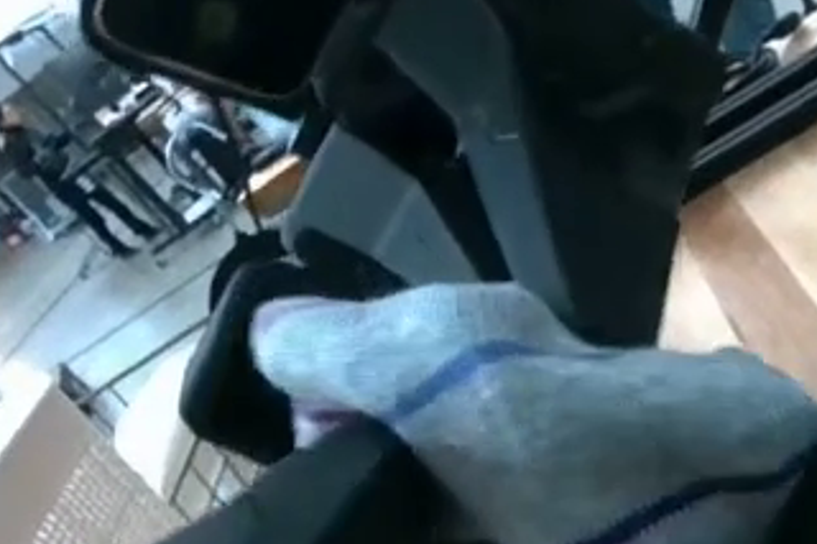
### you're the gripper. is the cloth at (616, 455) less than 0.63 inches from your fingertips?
no

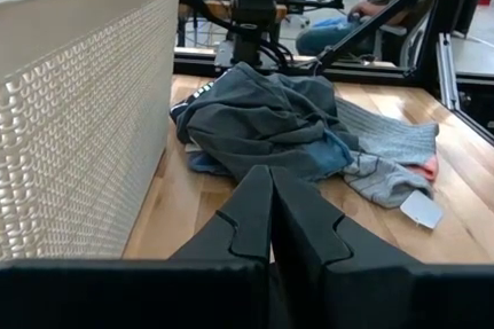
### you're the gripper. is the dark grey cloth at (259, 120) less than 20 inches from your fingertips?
yes

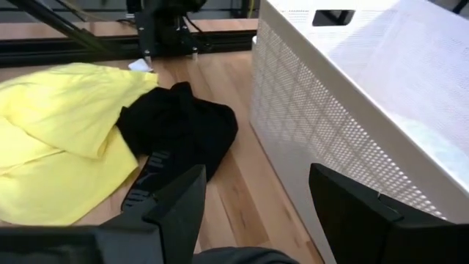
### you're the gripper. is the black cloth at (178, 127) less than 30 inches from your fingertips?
yes

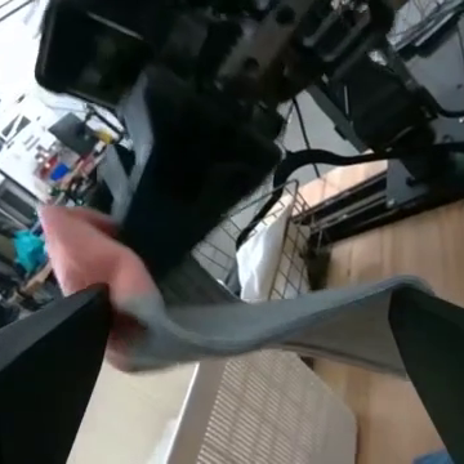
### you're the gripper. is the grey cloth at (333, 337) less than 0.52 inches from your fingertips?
no

